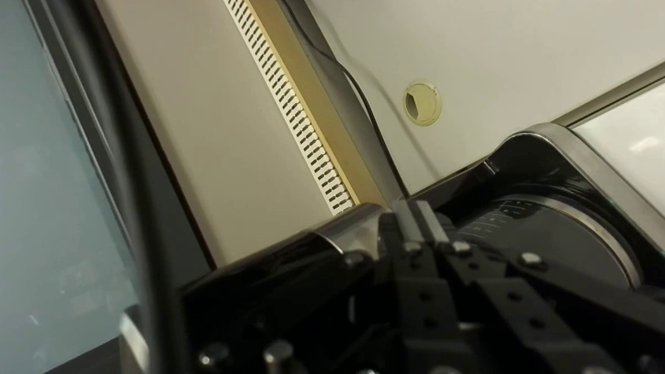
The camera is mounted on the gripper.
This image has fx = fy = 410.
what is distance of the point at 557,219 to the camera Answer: 32.0 cm
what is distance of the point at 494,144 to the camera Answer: 54.9 cm
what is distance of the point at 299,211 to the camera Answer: 61.6 cm
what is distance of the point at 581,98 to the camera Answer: 45.2 cm
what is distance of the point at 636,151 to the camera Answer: 31.5 cm
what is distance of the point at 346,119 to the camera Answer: 69.5 cm
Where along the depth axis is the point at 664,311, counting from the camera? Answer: 9.9 cm
